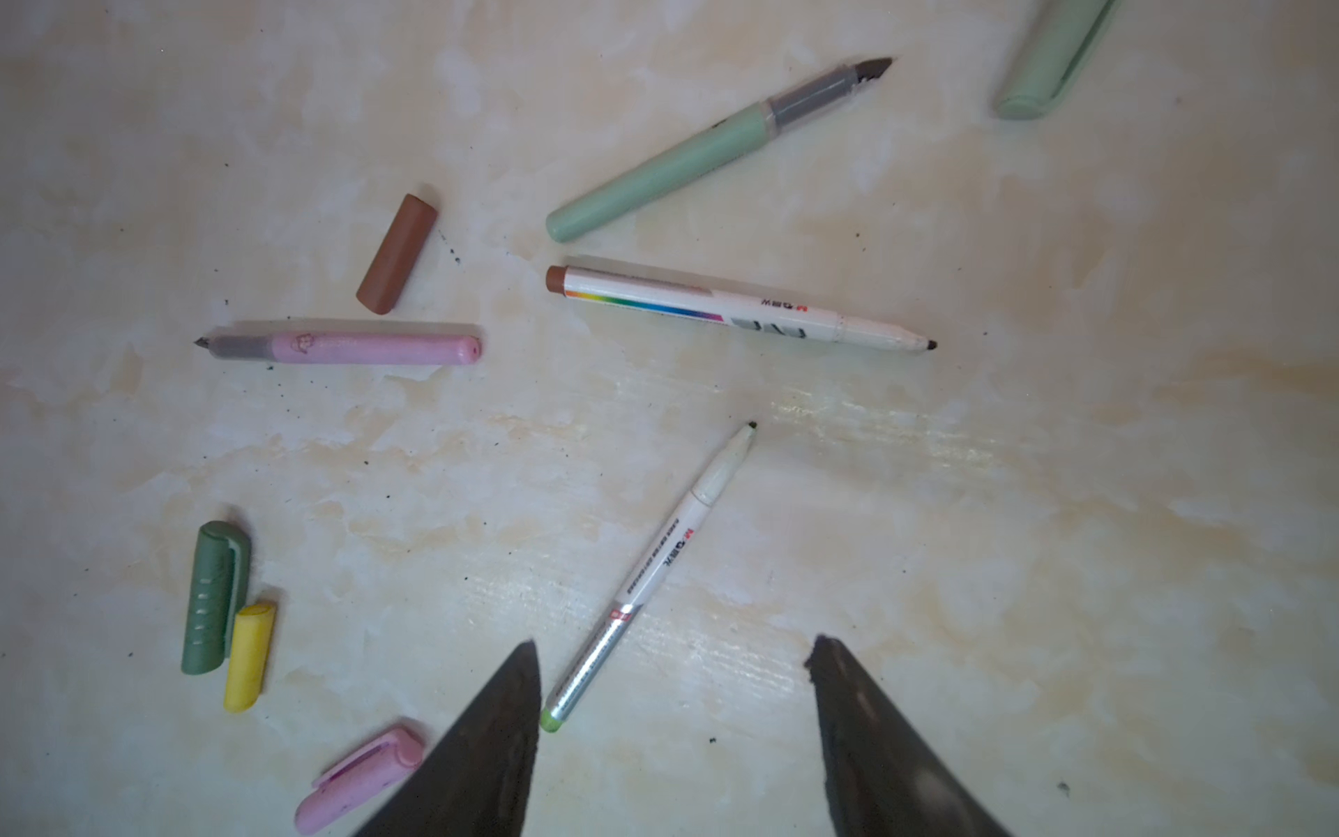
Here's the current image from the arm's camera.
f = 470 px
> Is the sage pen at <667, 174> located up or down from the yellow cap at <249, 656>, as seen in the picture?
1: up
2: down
1
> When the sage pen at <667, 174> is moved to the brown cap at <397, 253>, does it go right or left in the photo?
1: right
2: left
2
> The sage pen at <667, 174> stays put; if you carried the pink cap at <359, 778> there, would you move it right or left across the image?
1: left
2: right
2
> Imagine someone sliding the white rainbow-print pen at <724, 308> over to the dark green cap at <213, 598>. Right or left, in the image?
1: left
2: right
1
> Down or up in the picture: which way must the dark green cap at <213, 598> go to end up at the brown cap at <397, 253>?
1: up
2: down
1
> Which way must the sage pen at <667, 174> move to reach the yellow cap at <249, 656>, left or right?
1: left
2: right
1
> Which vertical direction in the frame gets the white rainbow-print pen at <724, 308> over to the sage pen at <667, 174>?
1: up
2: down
1
